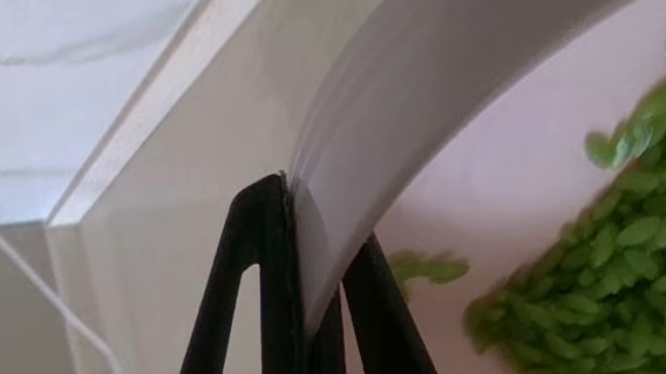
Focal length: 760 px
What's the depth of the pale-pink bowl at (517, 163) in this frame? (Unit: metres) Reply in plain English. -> Along the camera's viewing axis, the pale-pink bowl at (517, 163) is 0.169 m out.
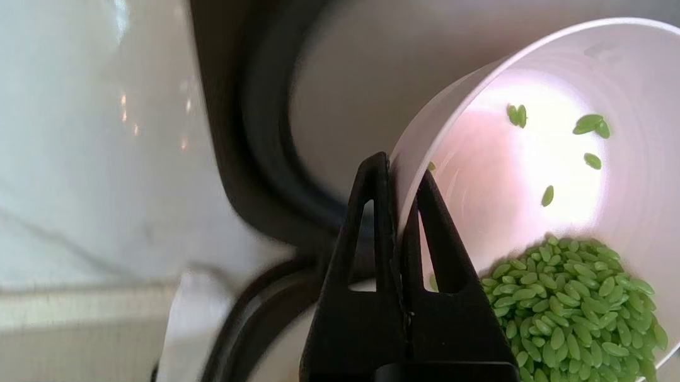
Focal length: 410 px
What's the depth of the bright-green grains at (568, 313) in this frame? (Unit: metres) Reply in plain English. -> Along the camera's viewing axis, the bright-green grains at (568, 313) is 0.151 m out.
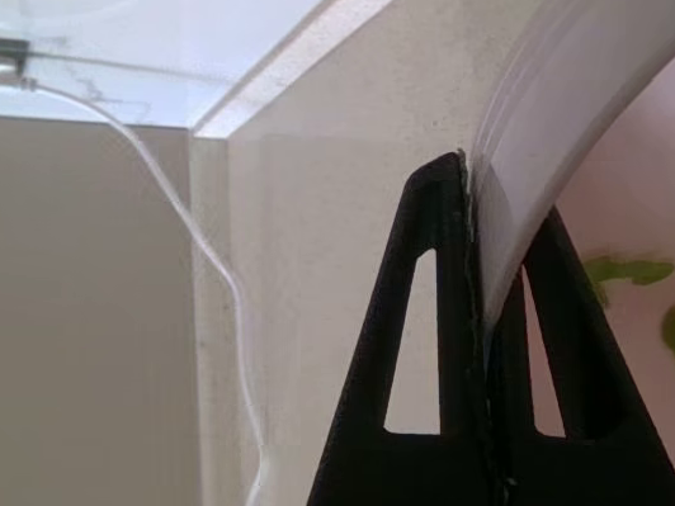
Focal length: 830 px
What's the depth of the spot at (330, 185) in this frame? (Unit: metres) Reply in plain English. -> Along the camera's viewing axis, the spot at (330, 185) is 0.758 m out.
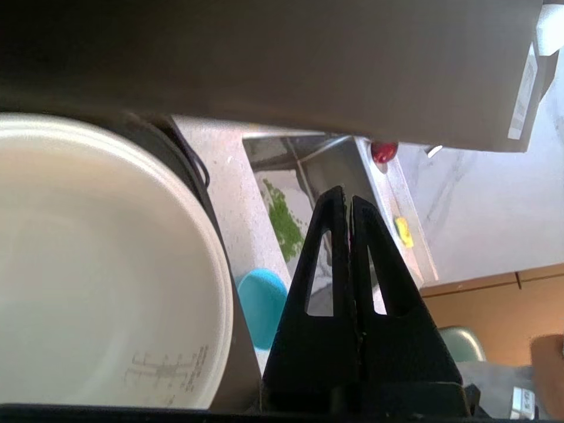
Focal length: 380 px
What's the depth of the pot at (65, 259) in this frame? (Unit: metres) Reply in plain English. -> Along the camera's viewing axis, the pot at (65, 259) is 0.336 m out.
